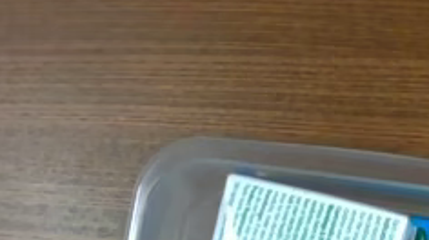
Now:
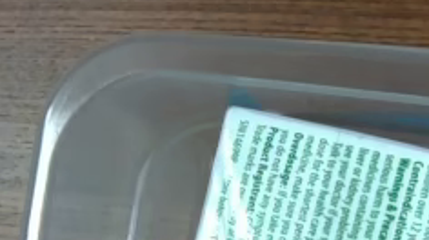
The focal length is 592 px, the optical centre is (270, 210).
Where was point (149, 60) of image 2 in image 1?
[186, 142]
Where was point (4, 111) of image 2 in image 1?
[76, 177]
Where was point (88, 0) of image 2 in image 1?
[142, 98]
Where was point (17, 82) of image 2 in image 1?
[87, 156]
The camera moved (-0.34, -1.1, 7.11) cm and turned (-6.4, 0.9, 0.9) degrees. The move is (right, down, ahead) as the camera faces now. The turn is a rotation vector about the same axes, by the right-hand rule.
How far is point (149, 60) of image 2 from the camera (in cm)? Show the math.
In image 1: (186, 142)
Lens distortion: small
Without the rotation = (186, 142) rotated by (6.4, -0.9, -0.9) degrees = (173, 75)
Disparity in x = 173 - 149 = 24 px
Pixels from centre = 173 - 270 = -97 px
Depth = (focal length * move right - pixels from centre * move ahead) / disparity = (592 * (-0.34) - (-97) * 7.11) / 24 = (-201.28 - (-689.67)) / 24 = 488.39 / 24 = 20.3 cm
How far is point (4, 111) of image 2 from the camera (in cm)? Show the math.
In image 1: (76, 177)
Lens distortion: small
Without the rotation = (76, 177) rotated by (6.4, -0.9, -0.9) degrees = (62, 113)
Disparity in x = 62 - 4 = 58 px
Pixels from centre = 62 - 270 = -208 px
Depth = (focal length * move right - pixels from centre * move ahead) / disparity = (592 * (-0.34) - (-208) * 7.11) / 58 = (-201.28 - (-1478.88)) / 58 = 1277.6 / 58 = 22.0 cm
